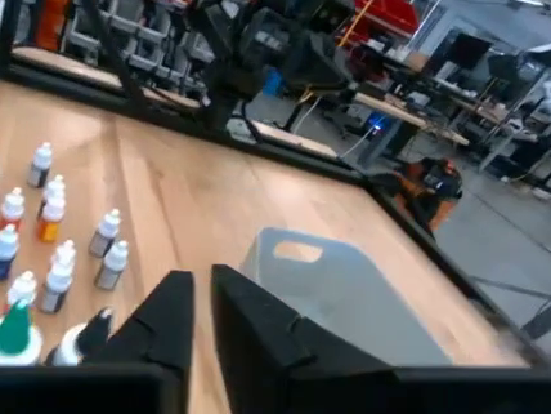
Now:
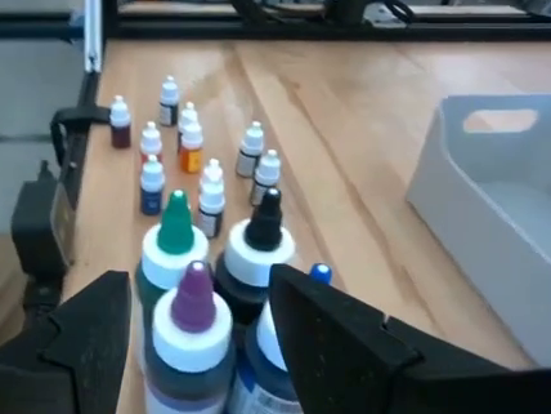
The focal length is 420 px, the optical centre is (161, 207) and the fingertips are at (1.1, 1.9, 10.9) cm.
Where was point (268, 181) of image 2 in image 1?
[115, 267]
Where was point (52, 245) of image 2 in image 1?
out of view
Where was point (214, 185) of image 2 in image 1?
[63, 267]
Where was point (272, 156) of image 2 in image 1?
[122, 247]
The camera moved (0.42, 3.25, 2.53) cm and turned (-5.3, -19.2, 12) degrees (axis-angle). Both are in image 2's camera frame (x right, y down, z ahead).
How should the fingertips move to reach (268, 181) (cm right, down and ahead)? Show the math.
Same point in image 1: (115, 267)
Lens distortion: small
Without the rotation = (115, 267) rotated by (5.3, 19.2, -12) degrees = (266, 222)
Shift in y = 222 - 181 = 41 px
Pixels from centre = 222 - 207 = 15 px
Depth = (focal length * move down - pixels from centre * move ahead) / shift = (420 * 3.25 - 15 * 2.53) / 41 = (1365 - 37.95) / 41 = 1327.05 / 41 = 32.4 cm
Right of the camera = (x - centre x) * depth / focal length = (268 - 161) * 32.4 / 420 = 8.3 cm
Down from the camera = (y - centre y) * depth / focal length = (181 - 207) * 32.4 / 420 = -2.0 cm
From the fingertips = (right, down, depth) - fingertips = (8.3, -2.0, 32.4) - (1.1, 1.9, 10.9) = (7.2, -3.9, 21.5) cm
Is that point where the fingertips would close? no
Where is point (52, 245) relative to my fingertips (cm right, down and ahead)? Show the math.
Same point in image 1: out of view, so can't triangulate
Estimated depth ~ 25.2 cm
Right of the camera = (x - centre x) * depth / focal length = (52 - 161) * 25.2 / 420 = -6.5 cm
Down from the camera = (y - centre y) * depth / focal length = (245 - 207) * 25.2 / 420 = 2.3 cm
From the fingertips = (right, down, depth) - fingertips = (-6.5, 2.3, 25.2) - (1.1, 1.9, 10.9) = (-7.6, 0.4, 14.3) cm
Is that point where the fingertips would close? no
